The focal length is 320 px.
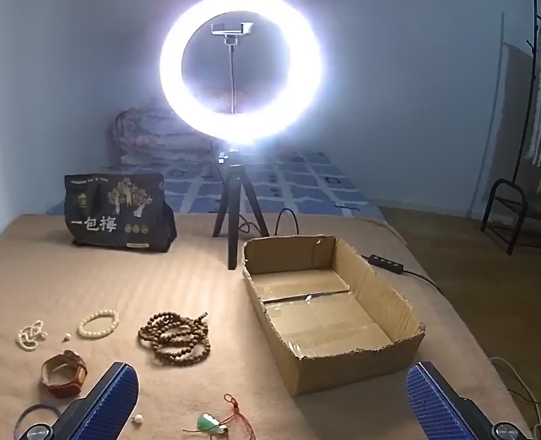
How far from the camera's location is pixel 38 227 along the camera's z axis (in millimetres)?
649

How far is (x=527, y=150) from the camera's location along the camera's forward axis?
143.7cm

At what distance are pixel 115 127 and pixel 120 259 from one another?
874mm

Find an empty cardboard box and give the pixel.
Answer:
(362, 368)

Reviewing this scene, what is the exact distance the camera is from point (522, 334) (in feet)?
2.826

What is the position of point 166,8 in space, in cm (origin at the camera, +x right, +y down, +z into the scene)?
(-53.1, -114.0, 136.1)

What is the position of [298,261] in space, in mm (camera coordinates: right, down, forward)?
(47, 69, 536)

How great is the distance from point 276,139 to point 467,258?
110.4 centimetres

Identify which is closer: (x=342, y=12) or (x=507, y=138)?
(x=342, y=12)

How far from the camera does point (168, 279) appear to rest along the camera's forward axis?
0.499m

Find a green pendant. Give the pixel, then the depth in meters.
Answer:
(226, 428), 0.259 meters

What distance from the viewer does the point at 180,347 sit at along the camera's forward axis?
0.362m

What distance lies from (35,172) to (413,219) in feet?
6.226

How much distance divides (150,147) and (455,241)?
162.6 centimetres

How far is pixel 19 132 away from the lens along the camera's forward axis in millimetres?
655

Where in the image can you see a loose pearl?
[137, 418]

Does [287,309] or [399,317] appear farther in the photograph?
[287,309]

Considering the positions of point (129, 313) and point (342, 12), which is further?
point (342, 12)

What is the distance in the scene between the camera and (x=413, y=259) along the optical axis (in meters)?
0.638

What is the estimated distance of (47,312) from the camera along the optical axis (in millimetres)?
389
